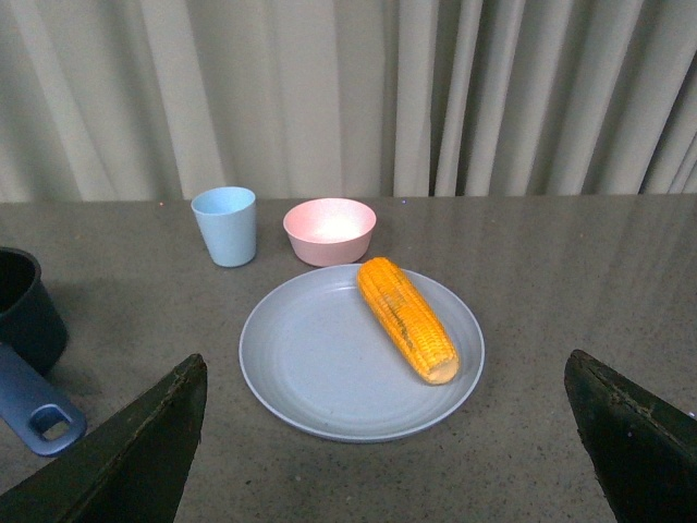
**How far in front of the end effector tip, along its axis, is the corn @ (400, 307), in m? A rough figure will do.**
~0.26m.

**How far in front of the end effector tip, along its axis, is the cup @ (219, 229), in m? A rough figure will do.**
~0.39m.

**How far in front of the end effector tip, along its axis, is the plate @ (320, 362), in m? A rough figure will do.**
~0.23m.

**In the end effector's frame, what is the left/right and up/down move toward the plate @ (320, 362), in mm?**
35mm left; 214mm down.

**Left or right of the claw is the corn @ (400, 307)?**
Right.

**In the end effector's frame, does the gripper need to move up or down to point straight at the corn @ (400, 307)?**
Down.

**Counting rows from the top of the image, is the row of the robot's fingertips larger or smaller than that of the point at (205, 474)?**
Smaller.

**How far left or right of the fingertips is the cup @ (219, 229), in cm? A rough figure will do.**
16cm left.

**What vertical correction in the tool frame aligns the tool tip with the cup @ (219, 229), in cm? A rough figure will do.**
15cm down.

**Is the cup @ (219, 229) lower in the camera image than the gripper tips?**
No.

